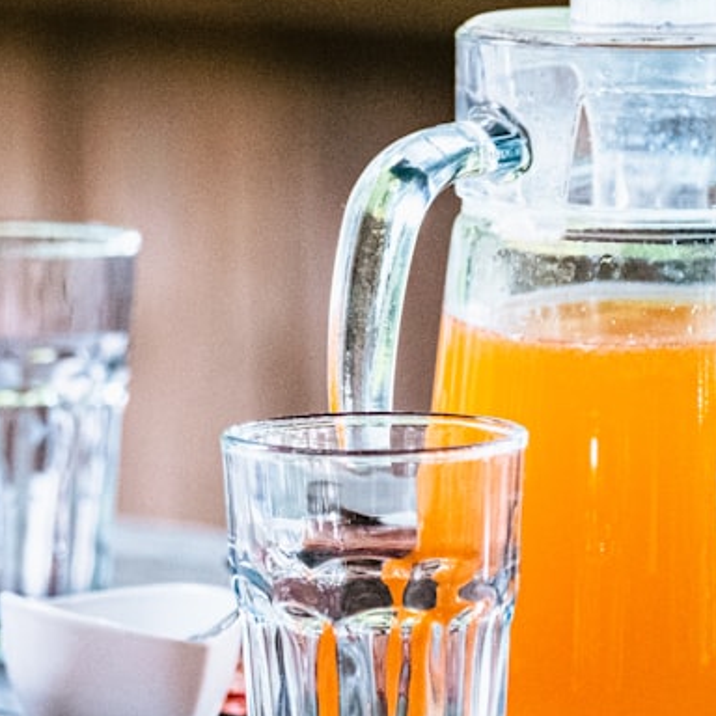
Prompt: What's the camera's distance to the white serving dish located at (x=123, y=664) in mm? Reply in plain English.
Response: From the look of it, the white serving dish located at (x=123, y=664) is 1265 mm from the camera.

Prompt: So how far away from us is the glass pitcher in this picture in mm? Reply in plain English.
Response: Looking through the camera, the glass pitcher is about 1174 mm away.

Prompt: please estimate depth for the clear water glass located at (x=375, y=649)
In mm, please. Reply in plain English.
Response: Measured from the camera, the clear water glass located at (x=375, y=649) is 1103 mm away.

